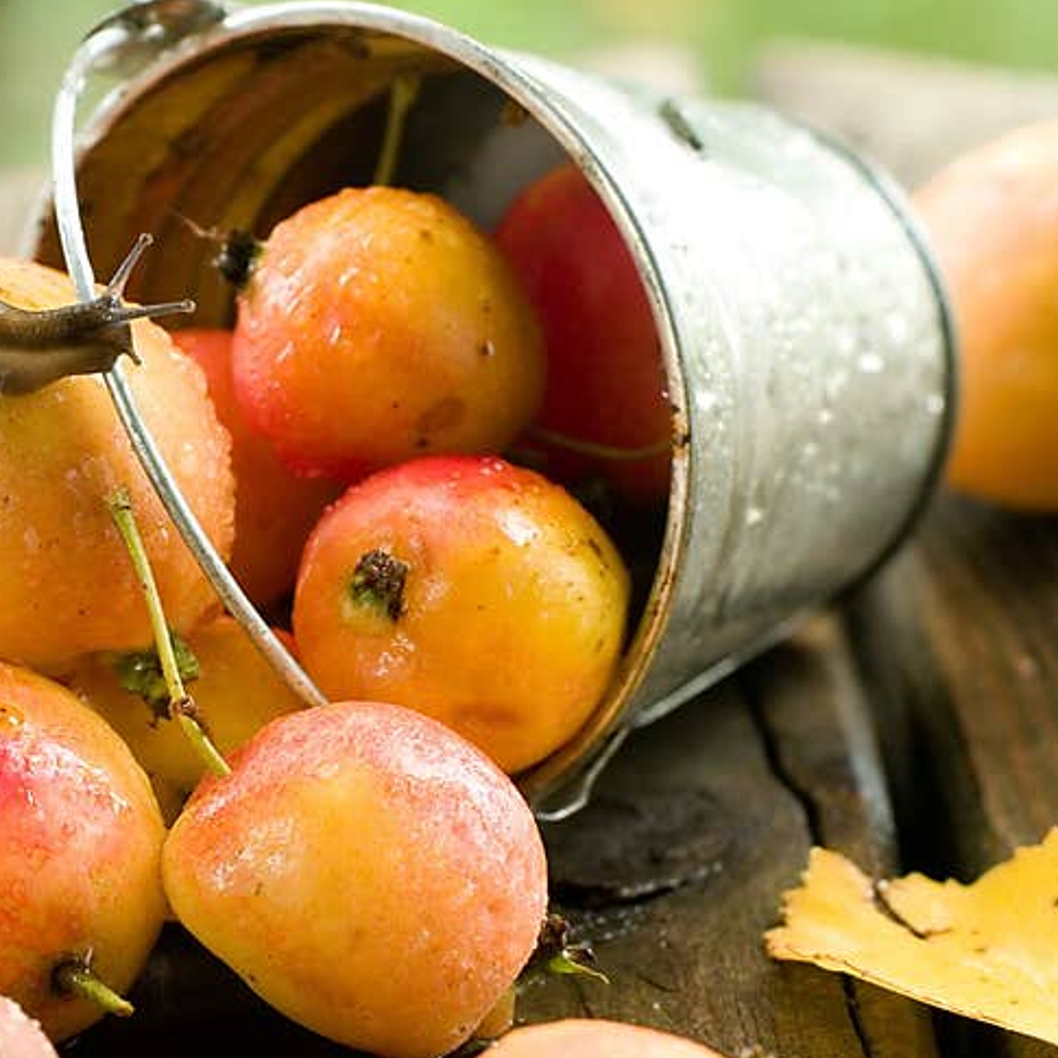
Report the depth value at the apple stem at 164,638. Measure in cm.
38.3 cm
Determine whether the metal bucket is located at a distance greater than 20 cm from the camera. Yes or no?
Yes
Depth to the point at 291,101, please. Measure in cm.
46.1 cm
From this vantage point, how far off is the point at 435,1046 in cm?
38.2 cm
